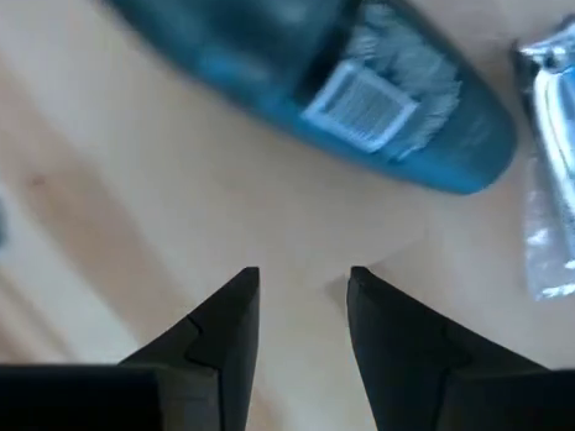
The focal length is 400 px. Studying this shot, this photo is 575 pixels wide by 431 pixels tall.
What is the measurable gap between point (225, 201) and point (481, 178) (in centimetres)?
8.1

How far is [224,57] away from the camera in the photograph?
0.275 ft

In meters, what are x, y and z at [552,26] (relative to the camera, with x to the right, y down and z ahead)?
(0.070, -0.050, 0.108)

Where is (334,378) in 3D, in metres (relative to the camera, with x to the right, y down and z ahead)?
(0.019, 0.067, 0.166)

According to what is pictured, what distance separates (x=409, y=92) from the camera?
92mm

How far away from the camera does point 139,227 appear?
15.2 cm

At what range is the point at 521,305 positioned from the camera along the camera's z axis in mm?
141

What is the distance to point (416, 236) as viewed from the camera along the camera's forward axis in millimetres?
137

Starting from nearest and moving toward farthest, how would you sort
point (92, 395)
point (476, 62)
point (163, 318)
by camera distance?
point (92, 395) → point (476, 62) → point (163, 318)

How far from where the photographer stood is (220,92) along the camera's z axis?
92mm

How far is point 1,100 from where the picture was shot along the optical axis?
0.457 ft

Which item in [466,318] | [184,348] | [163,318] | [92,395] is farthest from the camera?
[163,318]

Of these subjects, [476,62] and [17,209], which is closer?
[476,62]

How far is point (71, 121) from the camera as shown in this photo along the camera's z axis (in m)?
0.139

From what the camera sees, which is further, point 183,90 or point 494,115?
point 183,90

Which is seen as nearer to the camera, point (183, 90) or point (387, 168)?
point (387, 168)

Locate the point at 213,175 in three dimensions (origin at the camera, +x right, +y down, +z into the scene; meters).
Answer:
(-0.026, -0.014, 0.139)

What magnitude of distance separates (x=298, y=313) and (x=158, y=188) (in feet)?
0.233

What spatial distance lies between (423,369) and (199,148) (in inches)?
3.93

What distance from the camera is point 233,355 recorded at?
2.65 inches

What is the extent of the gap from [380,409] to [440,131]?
2.56 inches

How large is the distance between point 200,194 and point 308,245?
0.140ft

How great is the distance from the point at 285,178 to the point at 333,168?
16 mm
